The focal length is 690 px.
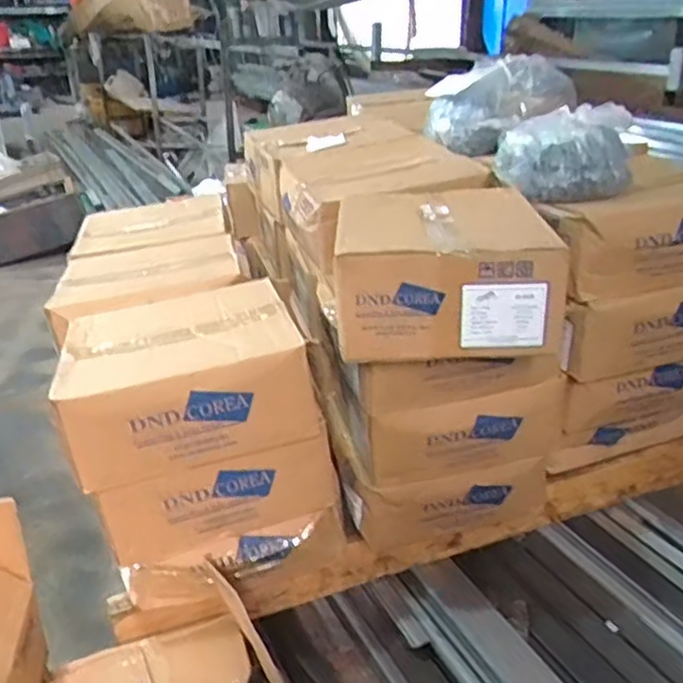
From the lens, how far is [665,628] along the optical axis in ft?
3.536

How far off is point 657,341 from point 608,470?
29.4 cm

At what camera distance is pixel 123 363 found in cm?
87.9

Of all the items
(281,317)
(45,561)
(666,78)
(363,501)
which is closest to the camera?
(281,317)

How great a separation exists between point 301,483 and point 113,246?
685 mm

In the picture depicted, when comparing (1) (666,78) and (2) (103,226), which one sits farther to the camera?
(1) (666,78)

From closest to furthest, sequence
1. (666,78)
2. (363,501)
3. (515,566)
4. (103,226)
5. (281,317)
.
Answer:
1. (281,317)
2. (363,501)
3. (515,566)
4. (103,226)
5. (666,78)

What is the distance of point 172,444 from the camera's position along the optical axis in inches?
33.82

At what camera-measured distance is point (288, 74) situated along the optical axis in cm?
232.7

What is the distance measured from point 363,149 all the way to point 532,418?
60.2 cm

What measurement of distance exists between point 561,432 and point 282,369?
55.2 cm

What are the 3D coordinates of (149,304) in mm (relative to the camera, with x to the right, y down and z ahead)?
(-292, -56, 1052)

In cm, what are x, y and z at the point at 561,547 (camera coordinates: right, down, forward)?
(39.5, 36.9, 123.7)

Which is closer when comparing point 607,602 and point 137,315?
point 137,315

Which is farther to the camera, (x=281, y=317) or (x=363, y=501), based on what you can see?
(x=363, y=501)

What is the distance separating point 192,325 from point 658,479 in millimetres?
941

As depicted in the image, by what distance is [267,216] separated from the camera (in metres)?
1.444

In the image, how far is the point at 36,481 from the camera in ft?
5.185

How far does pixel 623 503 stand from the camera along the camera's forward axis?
4.303 feet

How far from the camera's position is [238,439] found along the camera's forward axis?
889 mm

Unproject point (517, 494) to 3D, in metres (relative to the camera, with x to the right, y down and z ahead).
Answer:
(0.294, 0.256, 1.157)

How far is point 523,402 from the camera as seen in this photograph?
3.409 ft

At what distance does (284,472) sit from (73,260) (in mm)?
685
